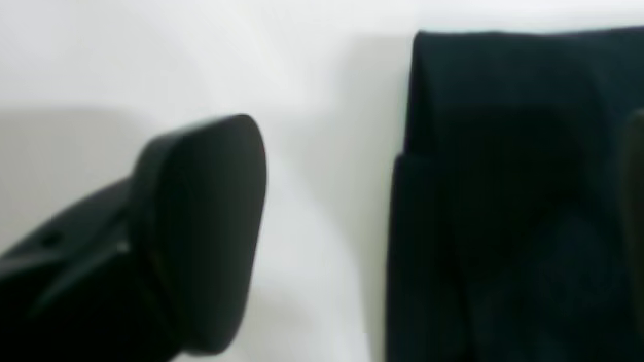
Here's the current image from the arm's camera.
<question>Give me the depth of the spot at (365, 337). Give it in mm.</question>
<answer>162</answer>
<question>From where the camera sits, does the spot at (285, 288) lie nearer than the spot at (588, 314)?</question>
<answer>no</answer>
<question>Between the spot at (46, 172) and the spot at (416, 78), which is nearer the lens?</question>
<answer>spot at (416, 78)</answer>
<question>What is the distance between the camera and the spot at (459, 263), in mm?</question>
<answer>146</answer>
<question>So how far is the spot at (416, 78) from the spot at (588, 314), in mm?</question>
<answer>78</answer>
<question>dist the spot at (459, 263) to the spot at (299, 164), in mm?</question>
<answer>54</answer>
